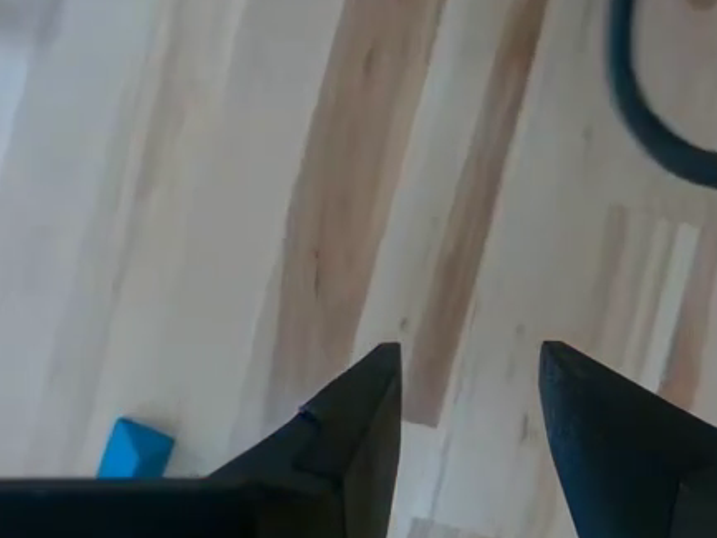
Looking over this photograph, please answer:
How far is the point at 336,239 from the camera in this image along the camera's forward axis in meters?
0.24

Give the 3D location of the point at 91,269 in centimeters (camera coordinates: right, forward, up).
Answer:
(-12.0, 26.0, 0.0)

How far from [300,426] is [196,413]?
0.636 feet

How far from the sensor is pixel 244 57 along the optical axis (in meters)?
0.25

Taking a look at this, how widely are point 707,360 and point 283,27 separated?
238 millimetres

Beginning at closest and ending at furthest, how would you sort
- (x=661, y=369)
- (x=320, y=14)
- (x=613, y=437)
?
1. (x=613, y=437)
2. (x=661, y=369)
3. (x=320, y=14)

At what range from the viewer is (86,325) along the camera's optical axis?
260mm

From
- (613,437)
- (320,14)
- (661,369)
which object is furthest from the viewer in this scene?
(320,14)

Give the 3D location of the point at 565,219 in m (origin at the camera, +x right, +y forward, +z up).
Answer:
(0.090, 0.224, 0.022)

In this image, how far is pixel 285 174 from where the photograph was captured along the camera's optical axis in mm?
246

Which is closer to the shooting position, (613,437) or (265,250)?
(613,437)

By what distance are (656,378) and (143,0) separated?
0.28 meters

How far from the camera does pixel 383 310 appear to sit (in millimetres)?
237

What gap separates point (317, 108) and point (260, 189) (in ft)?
0.14

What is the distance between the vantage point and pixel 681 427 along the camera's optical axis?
6.4cm

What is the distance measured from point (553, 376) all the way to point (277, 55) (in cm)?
20.7

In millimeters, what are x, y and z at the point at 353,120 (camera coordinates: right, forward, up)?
(-1, 241, 66)

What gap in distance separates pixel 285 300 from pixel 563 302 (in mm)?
122

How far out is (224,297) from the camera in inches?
9.81

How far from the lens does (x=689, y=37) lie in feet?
0.71

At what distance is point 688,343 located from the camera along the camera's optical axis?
0.21m
